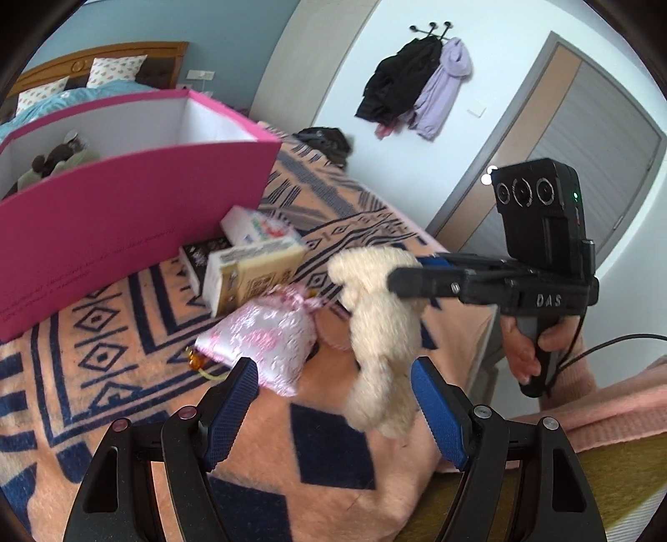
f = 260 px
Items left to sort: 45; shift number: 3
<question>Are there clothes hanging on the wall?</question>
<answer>Yes, on wall hooks.</answer>
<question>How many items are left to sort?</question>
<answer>There are 45 items left to sort.</answer>
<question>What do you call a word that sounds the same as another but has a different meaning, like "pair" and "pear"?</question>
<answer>It is called a homophone.</answer>
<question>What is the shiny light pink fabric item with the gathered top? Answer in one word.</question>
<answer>Pouch</answer>
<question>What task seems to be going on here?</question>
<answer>Picking up items near a box</answer>
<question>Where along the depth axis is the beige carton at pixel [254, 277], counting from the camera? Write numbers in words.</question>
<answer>seventeen centimetres</answer>
